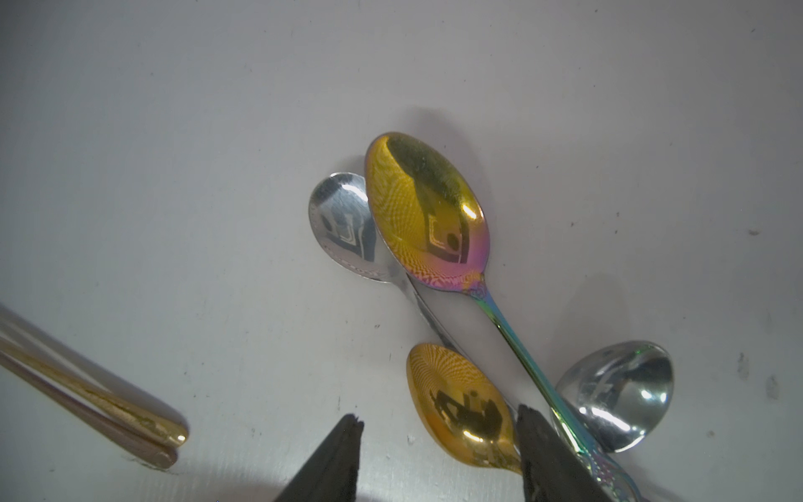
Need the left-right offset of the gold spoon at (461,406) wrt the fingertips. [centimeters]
1.3 cm to the right
